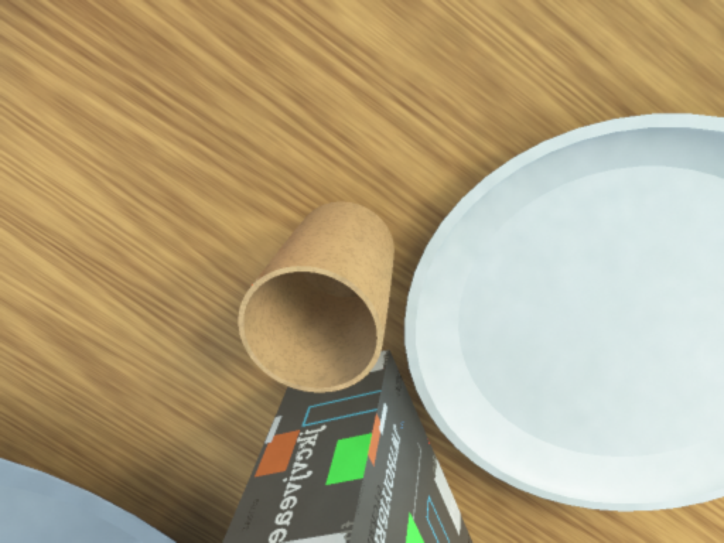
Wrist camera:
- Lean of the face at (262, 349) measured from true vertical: 3 degrees
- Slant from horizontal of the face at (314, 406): 90 degrees
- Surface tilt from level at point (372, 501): 90 degrees
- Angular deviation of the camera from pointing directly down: 28 degrees
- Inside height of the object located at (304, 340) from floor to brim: 1.8 inches
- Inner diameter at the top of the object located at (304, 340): 1.3 inches
